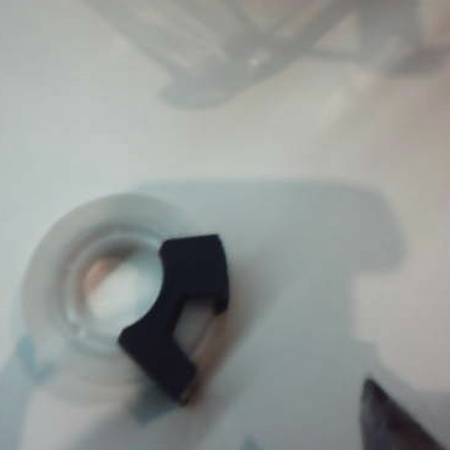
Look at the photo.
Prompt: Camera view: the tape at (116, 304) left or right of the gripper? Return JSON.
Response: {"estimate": "left"}

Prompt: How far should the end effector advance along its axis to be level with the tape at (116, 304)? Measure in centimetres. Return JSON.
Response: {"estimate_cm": 5.1}

